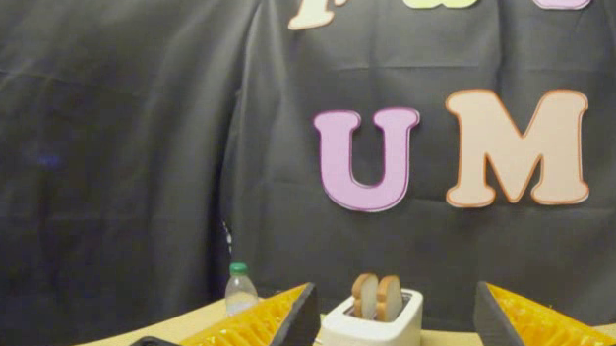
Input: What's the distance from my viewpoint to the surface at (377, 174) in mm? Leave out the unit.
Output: 794
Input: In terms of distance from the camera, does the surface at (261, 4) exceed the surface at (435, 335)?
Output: yes
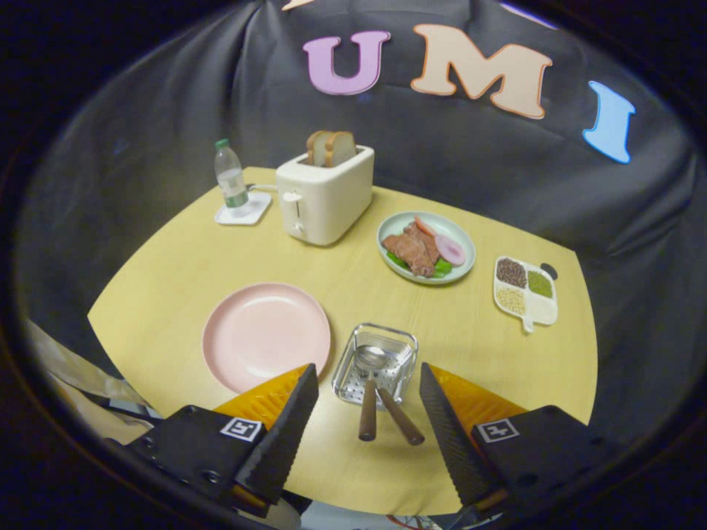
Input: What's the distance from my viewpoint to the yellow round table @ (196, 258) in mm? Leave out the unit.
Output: 452
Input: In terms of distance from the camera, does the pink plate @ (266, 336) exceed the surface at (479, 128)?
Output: no
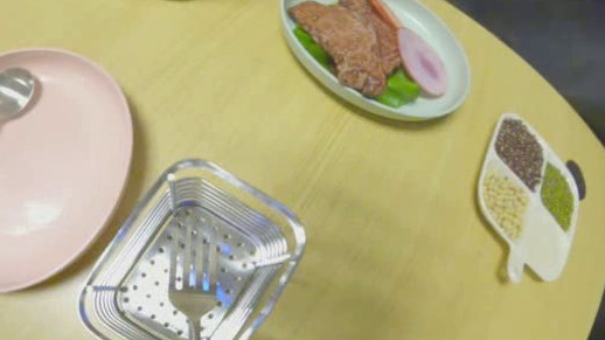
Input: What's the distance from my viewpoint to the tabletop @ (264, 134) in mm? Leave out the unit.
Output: 299
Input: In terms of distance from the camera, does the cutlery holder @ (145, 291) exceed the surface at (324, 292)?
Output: no
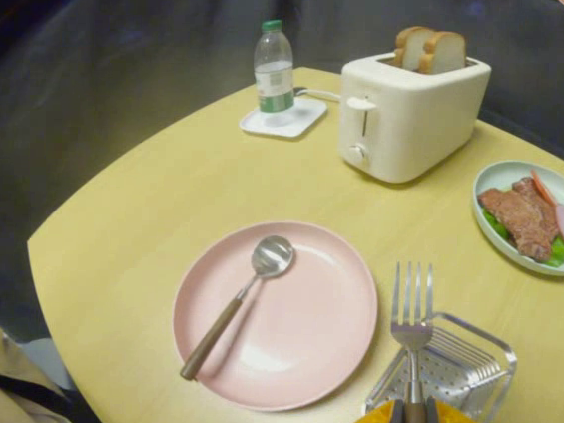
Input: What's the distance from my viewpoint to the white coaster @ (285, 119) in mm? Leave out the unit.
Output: 558
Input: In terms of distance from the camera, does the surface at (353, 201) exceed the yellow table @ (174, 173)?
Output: no
